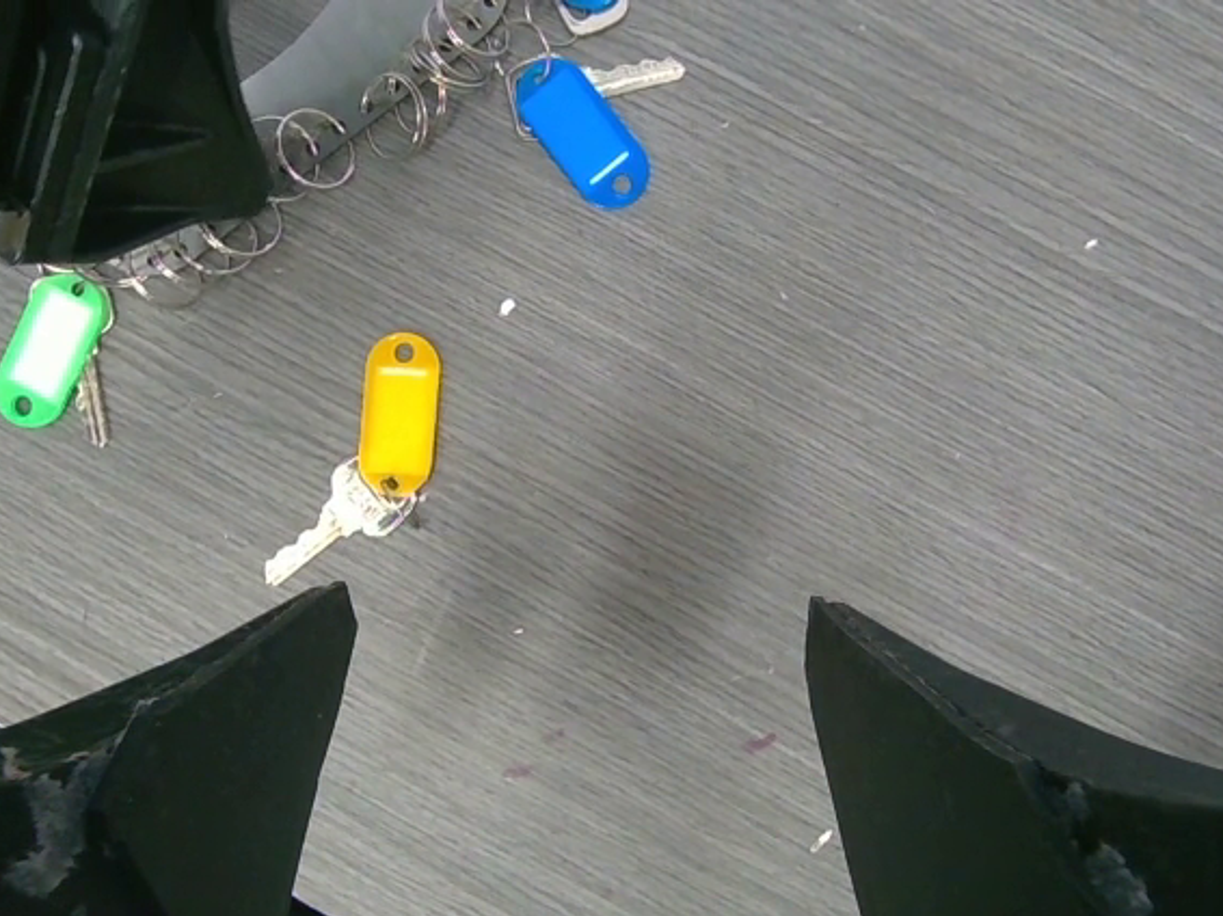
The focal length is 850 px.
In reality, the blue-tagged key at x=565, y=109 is 0.022 meters wide.
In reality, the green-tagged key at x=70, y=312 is 0.024 meters wide.
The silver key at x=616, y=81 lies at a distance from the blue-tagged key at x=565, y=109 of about 0.018 meters.
